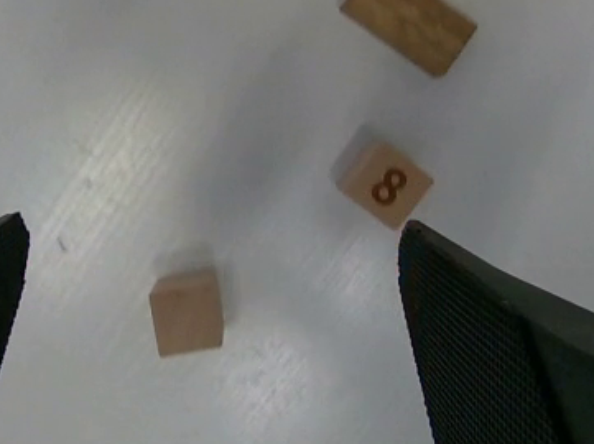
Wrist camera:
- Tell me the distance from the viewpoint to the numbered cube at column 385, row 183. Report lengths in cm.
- Somewhere near 29 centimeters.
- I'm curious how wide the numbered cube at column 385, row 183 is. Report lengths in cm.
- roughly 3 centimeters
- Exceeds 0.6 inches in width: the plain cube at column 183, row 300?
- yes
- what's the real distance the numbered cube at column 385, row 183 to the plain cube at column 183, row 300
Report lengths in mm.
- Best guess: 108 millimeters.
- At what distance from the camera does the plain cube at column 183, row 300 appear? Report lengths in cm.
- Estimated at 30 centimeters.
